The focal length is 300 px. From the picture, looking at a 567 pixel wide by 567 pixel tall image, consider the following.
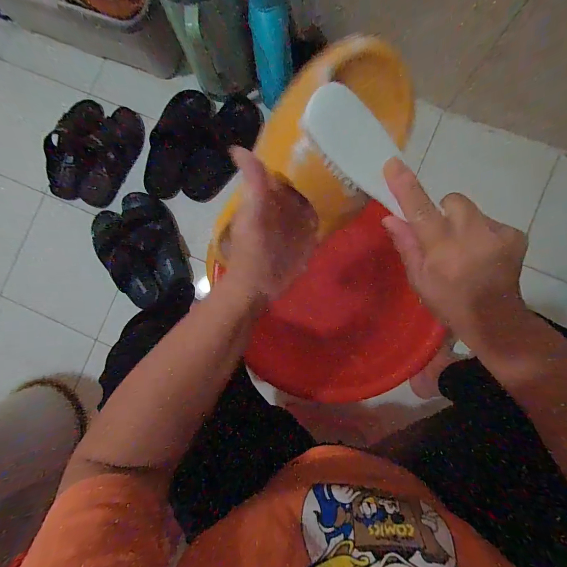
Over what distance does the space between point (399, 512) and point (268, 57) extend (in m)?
0.784

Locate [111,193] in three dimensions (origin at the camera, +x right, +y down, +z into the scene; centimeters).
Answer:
(-47.4, -24.8, 82.7)

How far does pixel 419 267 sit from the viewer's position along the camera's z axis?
0.752ft

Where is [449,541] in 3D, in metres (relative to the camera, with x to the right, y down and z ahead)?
(0.137, 0.212, 0.247)

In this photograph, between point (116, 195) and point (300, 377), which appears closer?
point (300, 377)

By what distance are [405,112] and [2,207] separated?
0.949 metres

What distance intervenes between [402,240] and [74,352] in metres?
0.873

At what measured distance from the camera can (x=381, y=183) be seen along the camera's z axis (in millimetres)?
212

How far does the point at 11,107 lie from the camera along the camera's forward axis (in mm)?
935

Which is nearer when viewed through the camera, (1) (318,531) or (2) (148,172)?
(1) (318,531)

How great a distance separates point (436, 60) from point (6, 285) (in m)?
1.070

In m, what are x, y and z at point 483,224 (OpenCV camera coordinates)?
(0.139, -0.041, 0.209)

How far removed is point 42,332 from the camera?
0.745 m

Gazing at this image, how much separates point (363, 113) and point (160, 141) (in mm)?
739

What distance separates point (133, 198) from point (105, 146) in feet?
0.595

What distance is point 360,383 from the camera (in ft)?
1.137

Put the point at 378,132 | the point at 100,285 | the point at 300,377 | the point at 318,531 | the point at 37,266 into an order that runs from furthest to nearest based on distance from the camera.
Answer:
1. the point at 100,285
2. the point at 37,266
3. the point at 300,377
4. the point at 318,531
5. the point at 378,132

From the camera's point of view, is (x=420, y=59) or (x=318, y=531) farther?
(x=420, y=59)

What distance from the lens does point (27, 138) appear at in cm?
98.2

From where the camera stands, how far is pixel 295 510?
0.920ft

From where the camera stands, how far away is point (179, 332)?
28.8 centimetres

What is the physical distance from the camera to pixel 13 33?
34.75 inches

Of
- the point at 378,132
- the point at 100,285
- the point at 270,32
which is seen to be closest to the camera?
the point at 378,132
